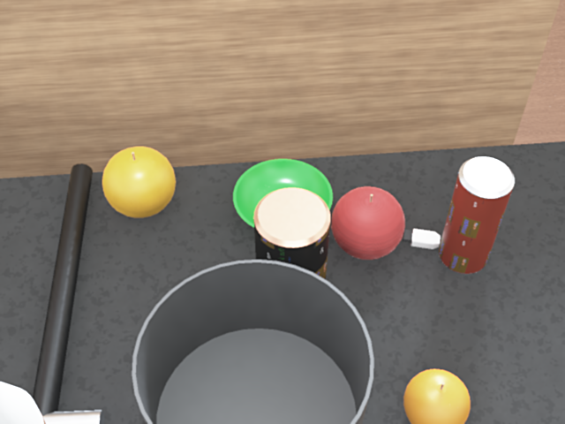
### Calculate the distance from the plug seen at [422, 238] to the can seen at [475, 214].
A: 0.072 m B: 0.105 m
B: 0.105 m

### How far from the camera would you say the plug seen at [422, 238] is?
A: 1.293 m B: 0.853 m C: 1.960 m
B: 0.853 m

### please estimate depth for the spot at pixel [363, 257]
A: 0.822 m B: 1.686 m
A: 0.822 m

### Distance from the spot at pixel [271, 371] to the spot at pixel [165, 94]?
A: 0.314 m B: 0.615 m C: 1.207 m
B: 0.615 m

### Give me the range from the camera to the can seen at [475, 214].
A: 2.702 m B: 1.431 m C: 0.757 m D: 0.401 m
C: 0.757 m

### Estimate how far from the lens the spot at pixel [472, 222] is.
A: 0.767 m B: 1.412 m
A: 0.767 m

